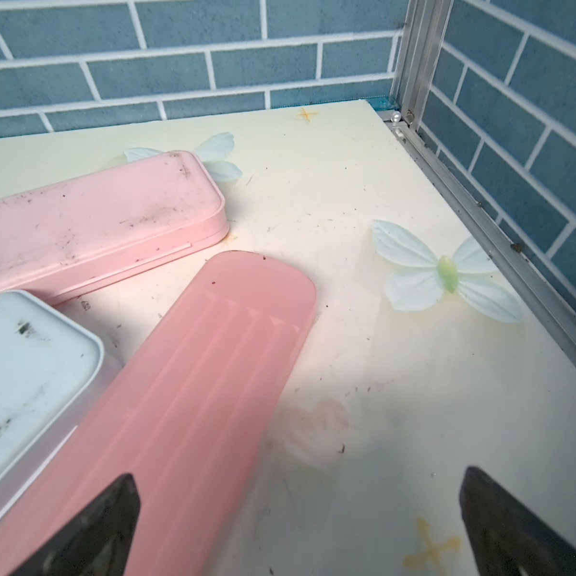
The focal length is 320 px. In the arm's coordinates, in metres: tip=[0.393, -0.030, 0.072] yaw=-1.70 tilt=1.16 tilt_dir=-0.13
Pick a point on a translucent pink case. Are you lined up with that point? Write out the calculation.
Translucent pink case: pixel (174, 398)
Going straight down, the gripper lands at: (292, 516)
Offset right in the picture ≈ -0.059 m
Offset up in the picture ≈ 0.046 m
Picture right, in the arm's axes = (cos(yaw), sin(yaw)) = (cos(-1.70), sin(-1.70)) = (-0.129, -0.992)
Picture up, in the arm's axes = (-sin(yaw), cos(yaw)) = (0.992, -0.129)
Move = offset right × picture right + offset up × picture up = -0.059 × (-0.129, -0.992) + 0.046 × (0.992, -0.129) = (0.053, 0.053) m
Goal = tip + move = (0.393, -0.030) + (0.053, 0.053) = (0.446, 0.023) m
Length of the move = √(0.053² + 0.053²) = 0.075 m
Lined up (within 0.02 m)? 0.075 ≥ 0.02, so no
